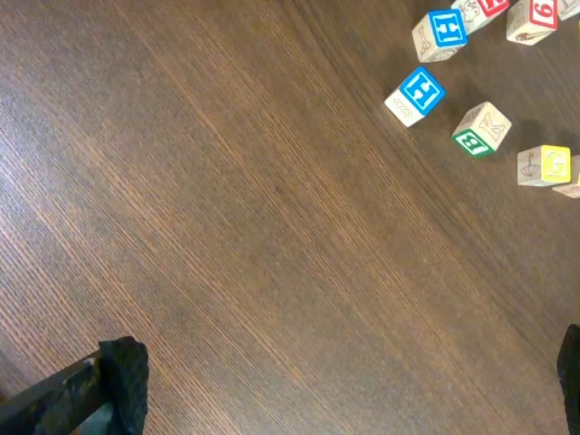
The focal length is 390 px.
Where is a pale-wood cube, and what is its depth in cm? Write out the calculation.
Location: (538, 19)
Edge pixels: (508, 22), (557, 22)
Apparent span = 557 − 508 = 49 px
Real span ≈ 4.1 cm
Depth = focal length × real span / apparent span = 390 × 4.1 / 49 = 32.6 cm
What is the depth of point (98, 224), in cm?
26.7
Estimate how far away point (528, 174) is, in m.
0.347
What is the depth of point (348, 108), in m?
0.321
